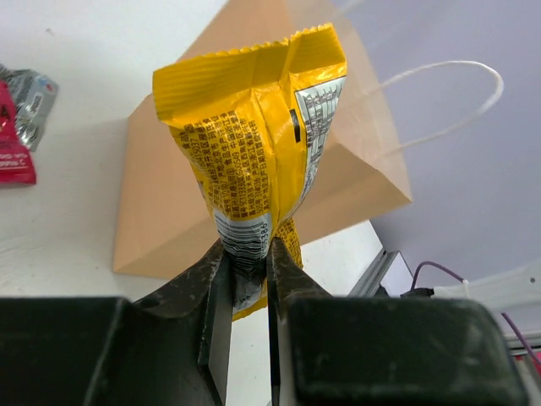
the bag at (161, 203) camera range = 30.2 centimetres
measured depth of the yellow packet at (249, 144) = 9.2 centimetres
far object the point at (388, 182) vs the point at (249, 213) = The point at (388, 182)
